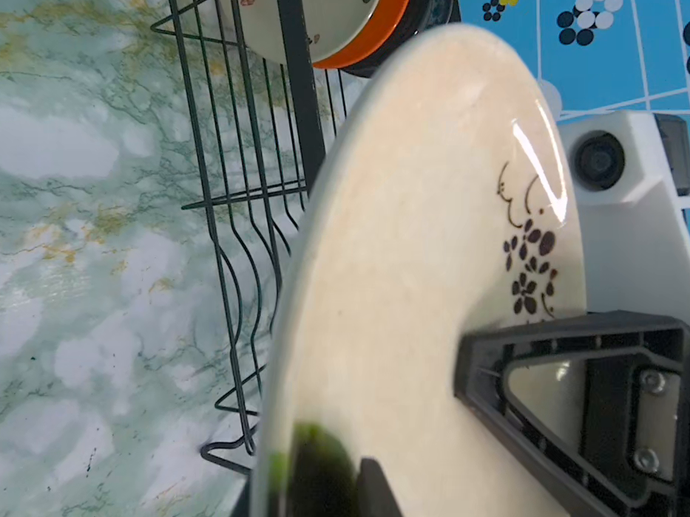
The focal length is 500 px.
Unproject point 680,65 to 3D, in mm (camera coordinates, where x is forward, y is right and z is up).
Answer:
(644, 418, 231)

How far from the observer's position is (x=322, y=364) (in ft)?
0.29

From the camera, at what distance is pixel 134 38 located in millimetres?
332

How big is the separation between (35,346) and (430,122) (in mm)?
260

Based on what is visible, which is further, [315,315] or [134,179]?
[134,179]

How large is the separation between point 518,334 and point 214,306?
0.29 m

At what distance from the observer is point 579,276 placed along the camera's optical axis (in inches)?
7.21

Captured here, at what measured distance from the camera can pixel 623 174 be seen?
18.9cm

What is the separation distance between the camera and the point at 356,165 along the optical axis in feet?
0.26

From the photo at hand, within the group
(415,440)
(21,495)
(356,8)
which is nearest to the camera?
(415,440)

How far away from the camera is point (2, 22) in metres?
0.25

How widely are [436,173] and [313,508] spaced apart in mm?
72

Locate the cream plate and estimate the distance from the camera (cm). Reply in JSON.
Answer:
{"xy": [415, 289], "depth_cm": 11.8}

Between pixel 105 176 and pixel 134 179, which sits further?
pixel 134 179

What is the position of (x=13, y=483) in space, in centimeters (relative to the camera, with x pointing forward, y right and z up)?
(26.0, -17.6, -11.1)

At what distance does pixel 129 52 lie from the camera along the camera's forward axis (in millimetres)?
328

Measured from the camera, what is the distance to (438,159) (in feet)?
0.39

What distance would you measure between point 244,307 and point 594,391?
0.31m
